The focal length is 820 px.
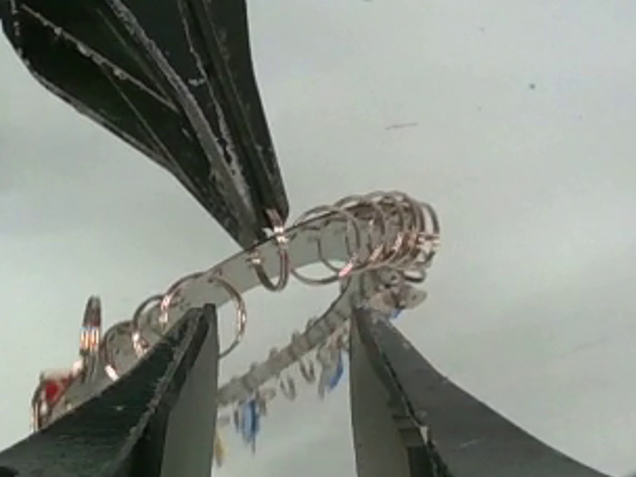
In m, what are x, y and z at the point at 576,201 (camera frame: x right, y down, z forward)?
(0.189, -0.027, 0.605)

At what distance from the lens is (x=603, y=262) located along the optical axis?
58.0 cm

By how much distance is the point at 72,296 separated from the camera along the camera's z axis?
517 mm

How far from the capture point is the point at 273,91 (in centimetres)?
62.5

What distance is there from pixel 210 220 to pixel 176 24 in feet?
1.231

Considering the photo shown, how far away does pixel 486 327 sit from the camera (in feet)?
1.781

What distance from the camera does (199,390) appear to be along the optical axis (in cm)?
10.8

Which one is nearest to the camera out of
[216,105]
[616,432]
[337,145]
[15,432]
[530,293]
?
[216,105]

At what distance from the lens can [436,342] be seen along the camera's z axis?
53.3 cm

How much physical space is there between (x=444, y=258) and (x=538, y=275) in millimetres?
66

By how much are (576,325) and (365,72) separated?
251 millimetres

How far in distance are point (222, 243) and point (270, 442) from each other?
5.47 inches

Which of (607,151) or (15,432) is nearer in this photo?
(15,432)

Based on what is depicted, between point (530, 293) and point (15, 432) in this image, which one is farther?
point (530, 293)

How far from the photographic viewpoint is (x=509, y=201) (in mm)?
598

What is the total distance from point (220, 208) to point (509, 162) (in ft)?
1.438

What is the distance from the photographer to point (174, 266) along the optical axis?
53.7 centimetres

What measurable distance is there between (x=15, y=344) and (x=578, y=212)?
39.8cm

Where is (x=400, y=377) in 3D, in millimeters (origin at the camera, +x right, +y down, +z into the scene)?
(11, 18, 107)

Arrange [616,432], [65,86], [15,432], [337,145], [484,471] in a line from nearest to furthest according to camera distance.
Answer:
[484,471]
[65,86]
[15,432]
[616,432]
[337,145]

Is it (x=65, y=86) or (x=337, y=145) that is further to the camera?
(x=337, y=145)

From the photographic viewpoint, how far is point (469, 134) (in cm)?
62.5

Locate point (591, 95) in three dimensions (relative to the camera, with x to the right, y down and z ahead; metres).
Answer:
(0.219, -0.115, 0.662)
